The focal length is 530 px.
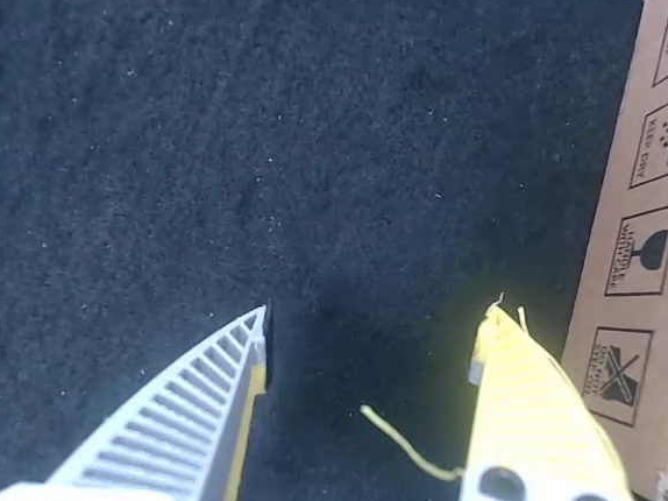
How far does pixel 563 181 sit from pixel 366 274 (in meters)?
0.070

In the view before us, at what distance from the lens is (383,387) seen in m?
0.155

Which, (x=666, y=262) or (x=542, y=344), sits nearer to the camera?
(x=666, y=262)

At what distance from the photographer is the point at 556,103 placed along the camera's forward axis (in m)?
0.171

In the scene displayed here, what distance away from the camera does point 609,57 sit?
175mm

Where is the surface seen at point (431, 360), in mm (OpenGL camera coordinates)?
(29, -33, -157)

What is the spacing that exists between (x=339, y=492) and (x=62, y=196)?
0.376 ft

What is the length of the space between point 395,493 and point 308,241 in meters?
0.076

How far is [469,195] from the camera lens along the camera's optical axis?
16.4 cm

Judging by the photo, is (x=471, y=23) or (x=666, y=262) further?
(x=471, y=23)

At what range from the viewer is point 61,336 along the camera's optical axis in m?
0.146

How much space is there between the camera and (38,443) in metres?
0.143

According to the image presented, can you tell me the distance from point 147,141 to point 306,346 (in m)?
0.076

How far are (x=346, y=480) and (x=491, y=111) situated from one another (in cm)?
11.9

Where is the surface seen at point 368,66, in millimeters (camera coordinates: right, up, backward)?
(11, 57, -164)

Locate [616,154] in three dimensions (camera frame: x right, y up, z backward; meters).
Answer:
(0.089, 0.030, -0.168)

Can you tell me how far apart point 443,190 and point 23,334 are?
0.127 metres

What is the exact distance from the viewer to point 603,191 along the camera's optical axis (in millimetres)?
169

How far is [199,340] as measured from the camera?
0.493ft

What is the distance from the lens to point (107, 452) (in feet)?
0.271
